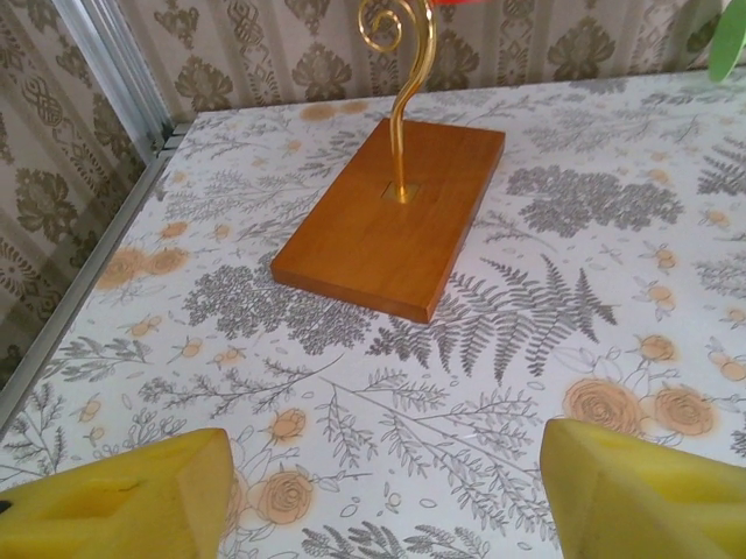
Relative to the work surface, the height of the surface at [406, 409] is 0.000m.
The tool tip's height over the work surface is 0.152m.
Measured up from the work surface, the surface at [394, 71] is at 0.019m.
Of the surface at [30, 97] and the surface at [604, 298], the surface at [604, 298] is lower.
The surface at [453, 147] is 0.018m above the work surface.
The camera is 0.244m above the work surface.
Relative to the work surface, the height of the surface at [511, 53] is 0.027m.
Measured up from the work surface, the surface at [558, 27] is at 0.050m.
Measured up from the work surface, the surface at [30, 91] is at 0.092m.
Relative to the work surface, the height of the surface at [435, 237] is 0.017m.
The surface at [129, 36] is 0.088m above the work surface.
